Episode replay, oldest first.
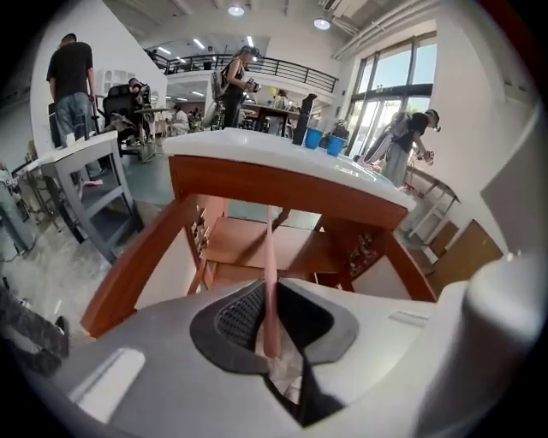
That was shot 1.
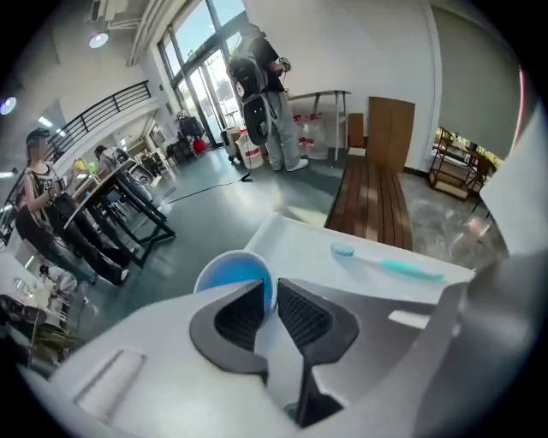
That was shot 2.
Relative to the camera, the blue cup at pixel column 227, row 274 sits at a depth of 12 cm.
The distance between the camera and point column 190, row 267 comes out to 79 cm.
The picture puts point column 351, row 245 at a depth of 16 cm.
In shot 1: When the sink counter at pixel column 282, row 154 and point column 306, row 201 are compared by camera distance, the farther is point column 306, row 201.
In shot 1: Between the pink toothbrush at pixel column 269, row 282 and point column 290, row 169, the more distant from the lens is point column 290, row 169.
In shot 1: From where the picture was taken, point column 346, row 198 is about 24 cm away.
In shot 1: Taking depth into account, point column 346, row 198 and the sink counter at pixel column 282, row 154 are 15 cm apart.
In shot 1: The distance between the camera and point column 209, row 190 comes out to 22 cm.
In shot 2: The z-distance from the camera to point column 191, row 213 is 127 cm.
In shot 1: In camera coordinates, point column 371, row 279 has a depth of 32 cm.
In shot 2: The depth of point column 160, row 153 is 350 cm.
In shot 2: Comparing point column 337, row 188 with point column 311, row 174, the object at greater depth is point column 311, row 174.
